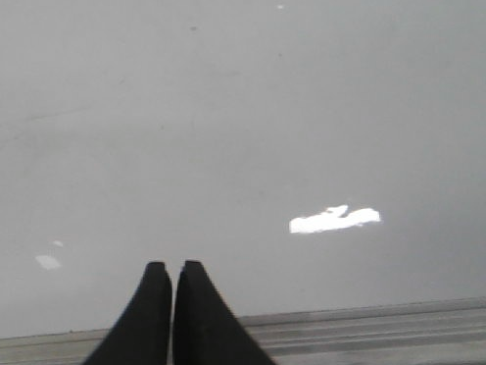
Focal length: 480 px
1. How far must I translate sideways so my jaws align with the whiteboard located at (154,120)?
5 mm left
2. The whiteboard located at (154,120) — how far ahead of the fingertips along the approach axis?
65 mm
